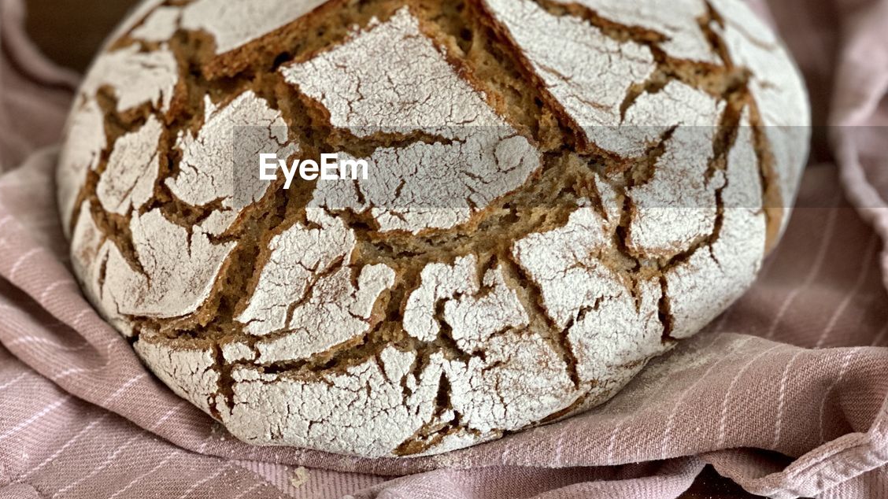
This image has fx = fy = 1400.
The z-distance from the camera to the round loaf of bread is 44.1 cm.
